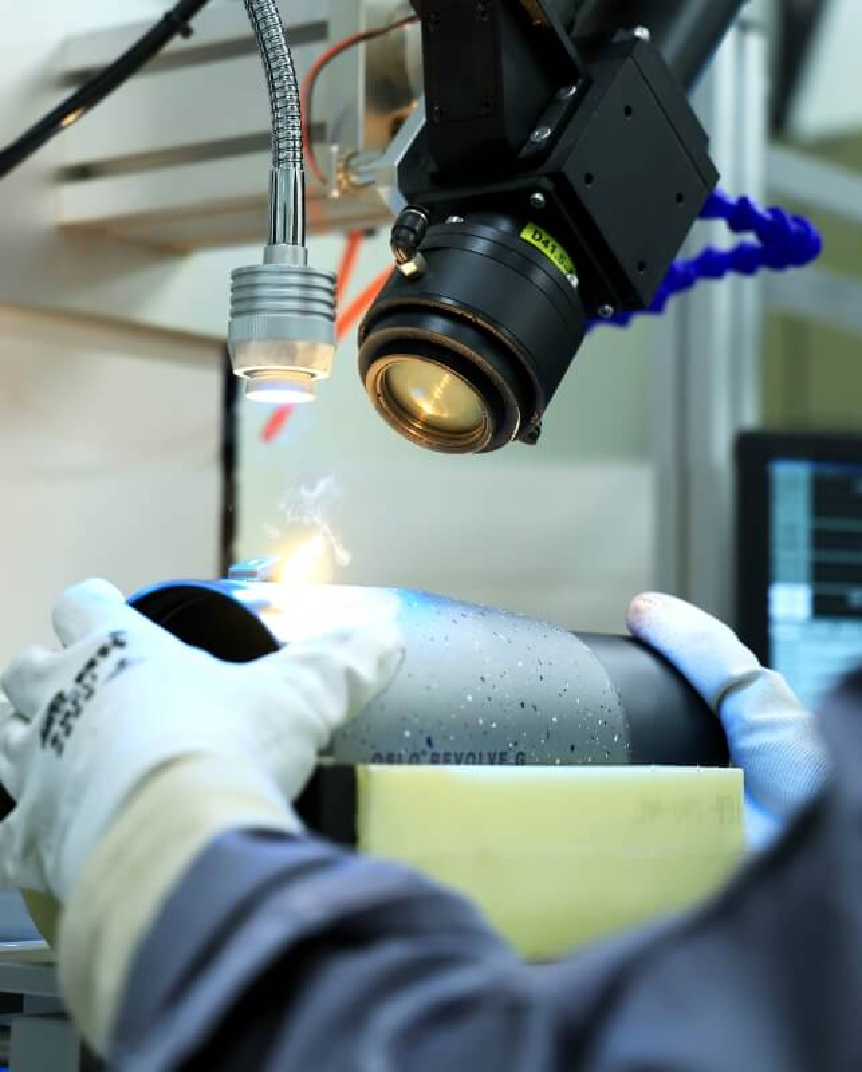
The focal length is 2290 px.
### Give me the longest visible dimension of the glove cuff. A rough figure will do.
Around 4 inches, longest side.

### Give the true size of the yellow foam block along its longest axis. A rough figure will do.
Around 6 inches, longest side.

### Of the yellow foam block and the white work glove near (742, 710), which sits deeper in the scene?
The white work glove.

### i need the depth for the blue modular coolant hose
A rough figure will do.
Depth: 49 inches.

